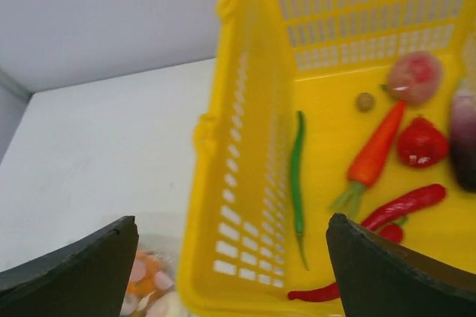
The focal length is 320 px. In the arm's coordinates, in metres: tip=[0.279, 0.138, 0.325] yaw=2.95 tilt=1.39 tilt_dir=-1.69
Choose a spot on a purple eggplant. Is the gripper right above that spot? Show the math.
Purple eggplant: pixel (472, 146)
Where the gripper would land: (314, 307)
Offset right in the image ≈ 0.218 m
Offset up in the image ≈ 0.173 m
Image right, in the arm's axes = (cos(yaw), sin(yaw)) = (cos(2.95), sin(2.95)) = (-0.982, 0.190)
Image up, in the arm's axes = (-sin(yaw), cos(yaw)) = (-0.190, -0.982)
Move = offset right × image right + offset up × image up = 0.218 × (-0.982, 0.190) + 0.173 × (-0.190, -0.982) = (-0.247, -0.128) m
Target = tip + move = (0.279, 0.138) + (-0.247, -0.128) = (0.032, 0.010) m
Length of the move = √((-0.247)² + (-0.128)²) = 0.278 m
Lined up (within 0.02 m)? 0.278 ≥ 0.02, so no
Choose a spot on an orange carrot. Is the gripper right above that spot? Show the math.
Orange carrot: pixel (374, 153)
Where the gripper would land: (314, 307)
Offset right in the image ≈ 0.107 m
Offset up in the image ≈ 0.189 m
Image right, in the arm's axes = (cos(yaw), sin(yaw)) = (cos(2.95), sin(2.95)) = (-0.982, 0.190)
Image up, in the arm's axes = (-sin(yaw), cos(yaw)) = (-0.190, -0.982)
Move = offset right × image right + offset up × image up = 0.107 × (-0.982, 0.190) + 0.189 × (-0.190, -0.982) = (-0.141, -0.165) m
Target = tip + move = (0.279, 0.138) + (-0.141, -0.165) = (0.138, -0.027) m
Length of the move = √((-0.141)² + (-0.165)²) = 0.217 m
Lined up (within 0.02 m)? 0.217 ≥ 0.02, so no
